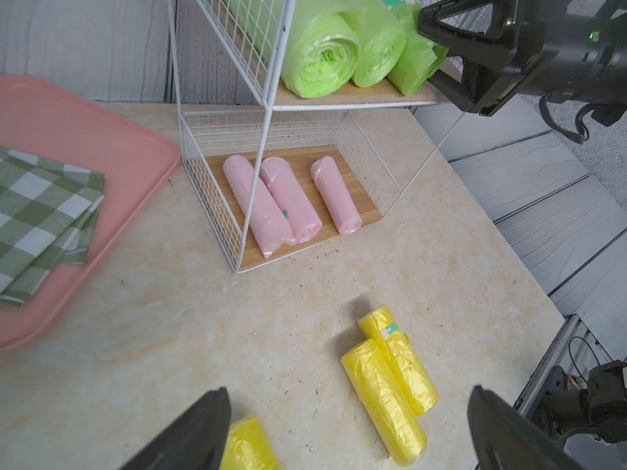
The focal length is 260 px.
* **remaining stroke from the gripper tips to the labelled yellow roll at (x=247, y=454):** 7 centimeters
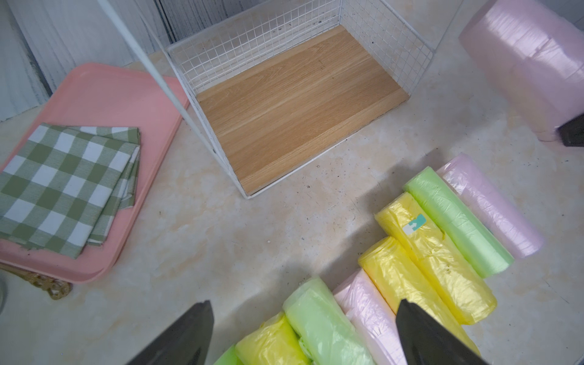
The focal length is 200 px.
* **remaining stroke from the gripper tips to the green-white checkered cloth at (x=59, y=178):** 20 centimeters
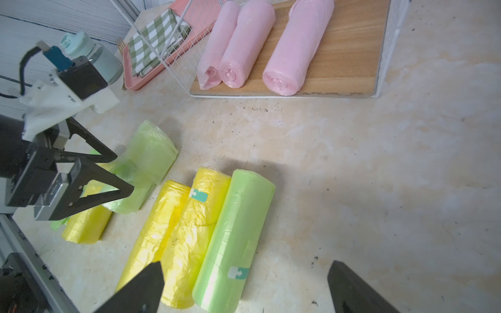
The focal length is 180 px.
* **remaining stroke from the gripper tips to the green roll at (x=223, y=274):** 4 centimeters
